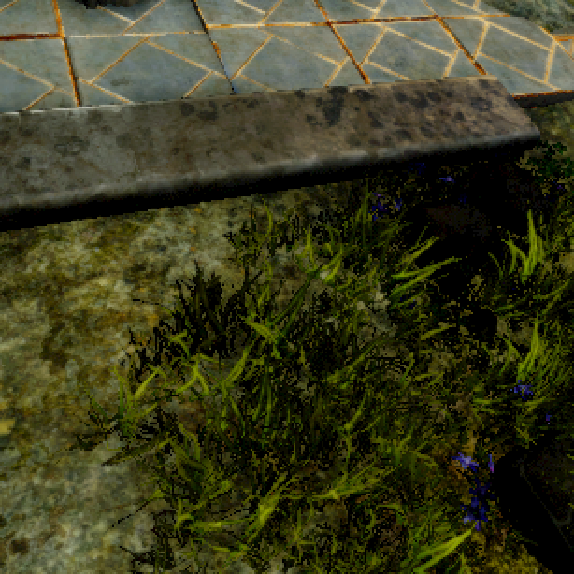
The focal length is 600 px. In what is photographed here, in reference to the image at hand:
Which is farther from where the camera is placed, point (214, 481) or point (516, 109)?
point (516, 109)

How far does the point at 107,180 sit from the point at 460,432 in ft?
7.55

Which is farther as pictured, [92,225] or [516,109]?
[516,109]

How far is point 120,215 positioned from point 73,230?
29 cm

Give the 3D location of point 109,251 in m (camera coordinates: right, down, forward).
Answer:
(-1.01, -0.22, 3.39)

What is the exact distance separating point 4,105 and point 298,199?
6.40ft

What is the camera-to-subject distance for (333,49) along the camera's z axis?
4.60 m

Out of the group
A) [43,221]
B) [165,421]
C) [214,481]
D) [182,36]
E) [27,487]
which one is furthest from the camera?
[182,36]

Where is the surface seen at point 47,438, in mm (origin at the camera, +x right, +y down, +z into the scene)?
(-1033, 633, 2673)

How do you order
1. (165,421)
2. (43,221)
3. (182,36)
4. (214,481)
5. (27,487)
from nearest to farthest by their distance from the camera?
(214,481)
(27,487)
(165,421)
(43,221)
(182,36)

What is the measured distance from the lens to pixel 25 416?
8.93ft

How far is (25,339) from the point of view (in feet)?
9.71

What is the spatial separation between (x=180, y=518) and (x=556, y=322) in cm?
234

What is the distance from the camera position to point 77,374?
289cm

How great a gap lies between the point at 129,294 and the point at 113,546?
126cm

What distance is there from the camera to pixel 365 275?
365 cm

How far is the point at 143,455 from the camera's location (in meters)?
2.69

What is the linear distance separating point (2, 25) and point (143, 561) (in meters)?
3.59

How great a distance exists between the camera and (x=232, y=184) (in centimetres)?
361

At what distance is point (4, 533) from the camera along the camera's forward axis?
7.84ft

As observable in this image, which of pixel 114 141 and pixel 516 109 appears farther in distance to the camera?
pixel 516 109

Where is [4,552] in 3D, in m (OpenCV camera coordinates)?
(-1.05, 0.96, 2.35)

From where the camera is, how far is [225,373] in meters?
3.03
